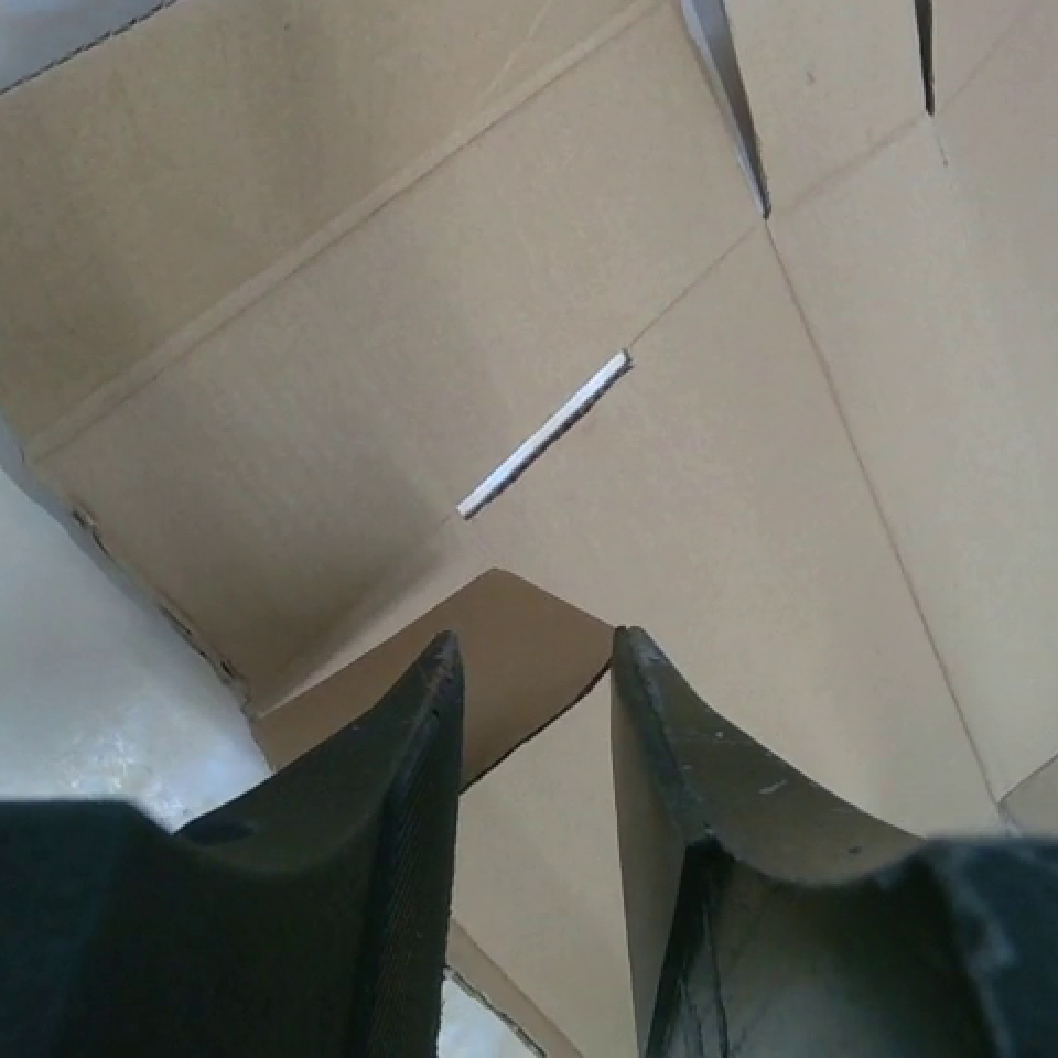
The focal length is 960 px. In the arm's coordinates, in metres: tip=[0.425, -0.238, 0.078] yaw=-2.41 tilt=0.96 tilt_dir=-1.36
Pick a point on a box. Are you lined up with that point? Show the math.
Box: at (516, 320)
Where the gripper would land if it went straight down: (373, 603)
Gap right in the image ≈ 0.034 m
Gap up in the image ≈ 0.060 m
Image right, in the arm's axes = (cos(yaw), sin(yaw)) = (cos(-2.41), sin(-2.41)) = (-0.744, -0.668)
Image up, in the arm's axes = (-sin(yaw), cos(yaw)) = (0.668, -0.744)
Move = gap right × image right + gap up × image up = 0.034 × (-0.744, -0.668) + 0.060 × (0.668, -0.744) = (0.015, -0.067) m
New position = tip + move = (0.425, -0.238) + (0.015, -0.067) = (0.440, -0.305) m
Distance to move = √(0.015² + (-0.067)²) = 0.069 m
Lined up (within 0.02 m)? 0.069 ≥ 0.02, so no
